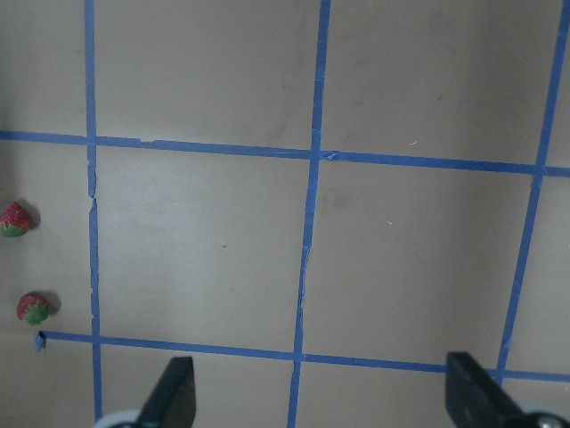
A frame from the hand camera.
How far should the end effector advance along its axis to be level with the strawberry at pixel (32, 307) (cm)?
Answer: Something like 30.0 centimeters.
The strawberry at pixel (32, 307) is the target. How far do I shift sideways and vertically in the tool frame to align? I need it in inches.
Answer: You'd move 12.0 inches to the left and 3.1 inches down.
